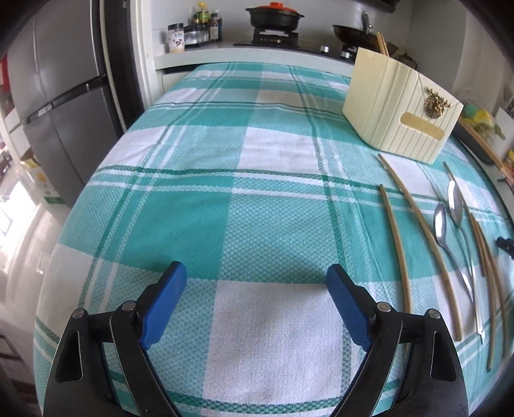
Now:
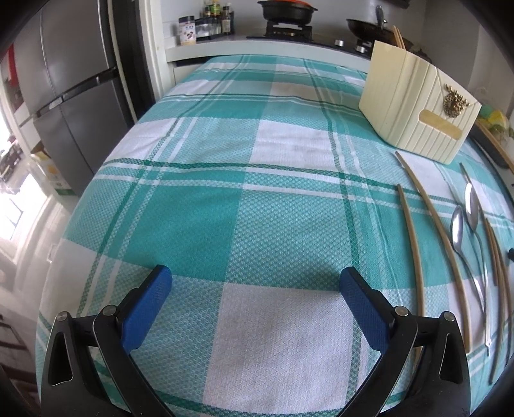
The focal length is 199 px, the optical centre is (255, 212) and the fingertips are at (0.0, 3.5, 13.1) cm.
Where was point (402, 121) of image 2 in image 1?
[383, 124]
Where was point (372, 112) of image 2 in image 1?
[355, 116]
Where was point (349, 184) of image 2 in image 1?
[332, 186]
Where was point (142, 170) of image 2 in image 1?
[135, 176]
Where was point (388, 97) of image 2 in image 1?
[370, 101]
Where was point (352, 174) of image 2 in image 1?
[336, 177]
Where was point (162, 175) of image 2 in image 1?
[155, 181]
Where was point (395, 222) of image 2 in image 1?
[378, 220]
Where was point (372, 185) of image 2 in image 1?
[354, 186]
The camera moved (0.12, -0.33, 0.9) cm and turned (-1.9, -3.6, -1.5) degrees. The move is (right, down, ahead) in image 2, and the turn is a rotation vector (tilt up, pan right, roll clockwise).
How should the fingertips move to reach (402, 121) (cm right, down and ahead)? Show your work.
Same point in image 1: (383, 124)
Lens distortion: too large to triangulate
Depth ≈ 16.9 cm
Right of the camera ≈ 17.4 cm
Down from the camera ≈ -10.8 cm
From the fingertips = (right, down, depth) - fingertips = (17.4, -10.8, 16.9) - (0.0, 3.5, 13.1) = (17.4, -14.3, 3.8) cm
Would the fingertips close on that exact spot? no
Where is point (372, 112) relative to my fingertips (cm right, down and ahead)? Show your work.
Same point in image 1: (355, 116)
Lens distortion: too large to triangulate
Depth ≈ 21.6 cm
Right of the camera ≈ 16.3 cm
Down from the camera ≈ -14.0 cm
From the fingertips = (right, down, depth) - fingertips = (16.3, -14.0, 21.6) - (0.0, 3.5, 13.1) = (16.3, -17.5, 8.5) cm
Would the fingertips close on that exact spot? no
